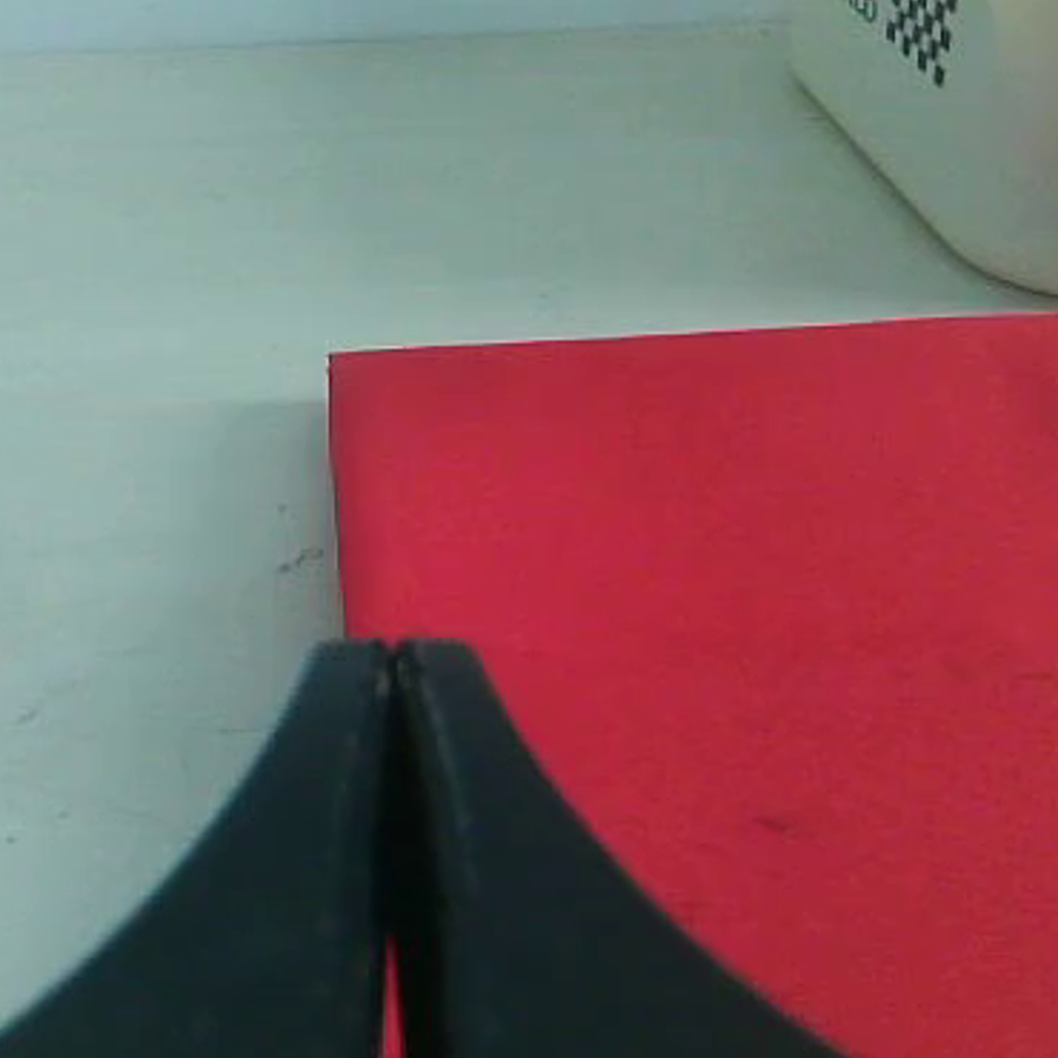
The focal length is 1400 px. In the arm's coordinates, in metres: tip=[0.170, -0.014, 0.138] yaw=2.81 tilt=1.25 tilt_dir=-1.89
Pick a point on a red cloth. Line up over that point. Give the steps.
Red cloth: pixel (896, 633)
Spot straight below the gripper: below the picture
Error right in the picture ~ 0.117 m
Error up in the picture ~ 0.151 m
Picture right, in the arm's axes = (cos(yaw), sin(yaw)) = (cos(2.81), sin(2.81)) = (-0.946, 0.326)
Picture up, in the arm's axes = (-sin(yaw), cos(yaw)) = (-0.326, -0.946)
Move = error right * picture right + error up * picture up = 0.117 * (-0.946, 0.326) + 0.151 * (-0.326, -0.946) = (-0.160, -0.105) m
New position = tip + move = (0.170, -0.014) + (-0.160, -0.105) = (0.010, -0.119) m
Length of the move = sqrt((-0.160)**2 + (-0.105)**2) = 0.191 m
Lined up to begin with (within 0.02 m)? 0.191 >= 0.02, so no
